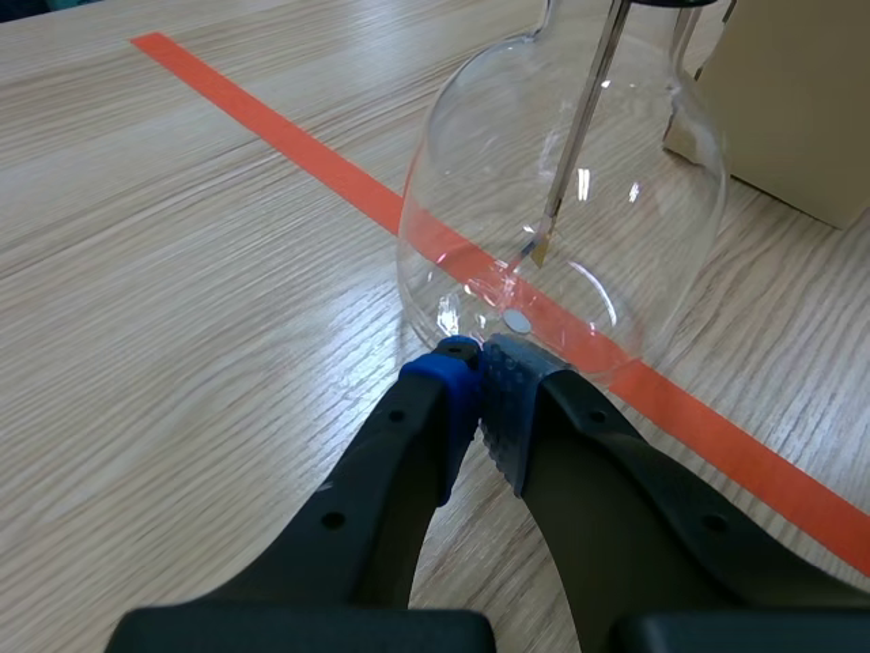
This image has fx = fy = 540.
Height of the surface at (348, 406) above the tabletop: 0.0 cm.
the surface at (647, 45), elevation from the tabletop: 10.5 cm.
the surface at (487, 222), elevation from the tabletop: 5.7 cm.
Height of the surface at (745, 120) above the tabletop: 2.8 cm.
